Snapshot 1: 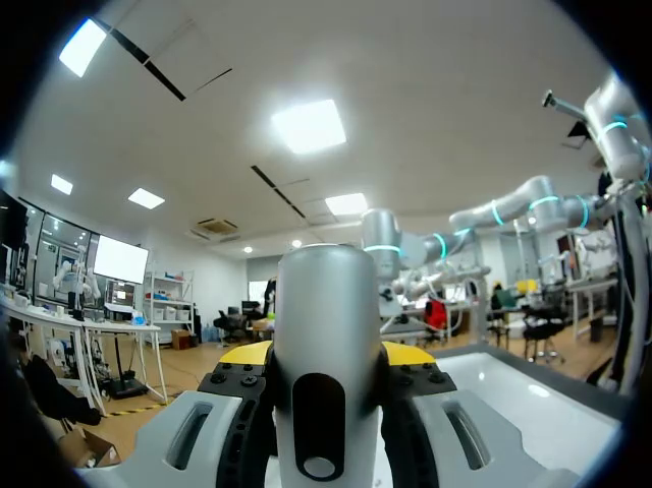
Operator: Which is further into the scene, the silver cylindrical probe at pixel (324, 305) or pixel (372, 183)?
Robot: That's pixel (372, 183).
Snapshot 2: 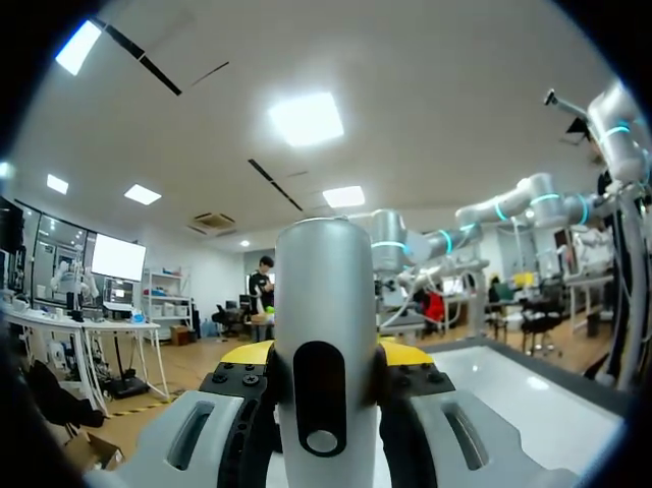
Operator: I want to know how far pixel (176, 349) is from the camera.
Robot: Roughly 2.91 m from the viewpoint.
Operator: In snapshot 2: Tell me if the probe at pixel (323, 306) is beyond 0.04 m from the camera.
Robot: yes
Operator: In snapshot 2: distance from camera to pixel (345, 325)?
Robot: Roughly 0.08 m.
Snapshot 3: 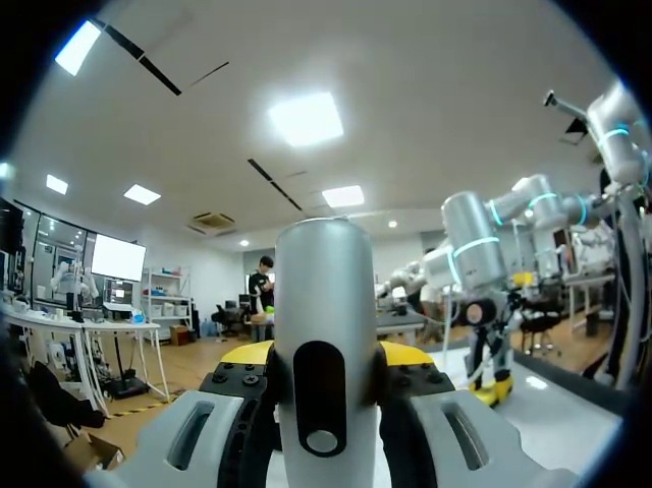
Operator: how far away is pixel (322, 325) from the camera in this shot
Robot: Maybe 0.08 m.
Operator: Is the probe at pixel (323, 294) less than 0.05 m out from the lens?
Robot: no
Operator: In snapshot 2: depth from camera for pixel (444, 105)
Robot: Estimated at 1.57 m.
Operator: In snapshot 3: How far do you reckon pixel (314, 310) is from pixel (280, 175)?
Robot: Estimated: 2.99 m.
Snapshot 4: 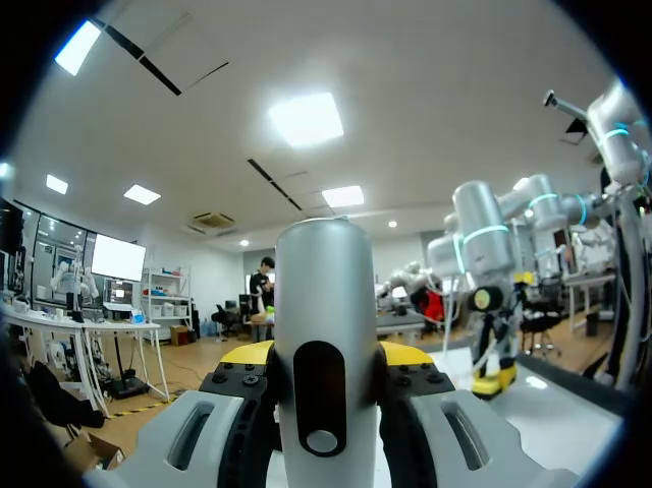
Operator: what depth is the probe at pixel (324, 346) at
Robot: It's roughly 0.08 m from the lens.
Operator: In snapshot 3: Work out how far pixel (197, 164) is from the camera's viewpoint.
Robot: Around 2.21 m.
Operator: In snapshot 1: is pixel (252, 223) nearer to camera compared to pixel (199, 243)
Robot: yes
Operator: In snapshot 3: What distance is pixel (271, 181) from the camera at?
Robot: 2.91 m or so.
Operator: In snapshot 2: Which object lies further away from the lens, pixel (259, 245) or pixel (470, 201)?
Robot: pixel (259, 245)
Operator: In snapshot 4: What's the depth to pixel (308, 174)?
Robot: Pixel (308, 174) sits about 2.84 m away.
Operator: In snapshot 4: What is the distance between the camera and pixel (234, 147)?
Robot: Roughly 2.10 m from the viewpoint.
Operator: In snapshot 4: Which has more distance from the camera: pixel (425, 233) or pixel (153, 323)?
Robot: Pixel (425, 233) is deeper.
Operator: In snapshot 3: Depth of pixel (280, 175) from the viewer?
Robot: Maybe 2.79 m.
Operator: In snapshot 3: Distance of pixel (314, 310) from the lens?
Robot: About 0.08 m.
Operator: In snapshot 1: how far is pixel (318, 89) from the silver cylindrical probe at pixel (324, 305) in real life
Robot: I'd say 1.98 m.
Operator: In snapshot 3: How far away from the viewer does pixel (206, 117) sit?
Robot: 1.56 m from the camera.
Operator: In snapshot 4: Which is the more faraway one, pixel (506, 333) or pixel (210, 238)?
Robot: Pixel (210, 238) is further.
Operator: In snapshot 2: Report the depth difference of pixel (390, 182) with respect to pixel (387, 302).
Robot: Close to 2.56 m.
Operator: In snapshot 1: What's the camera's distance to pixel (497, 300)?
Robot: Approximately 2.08 m.
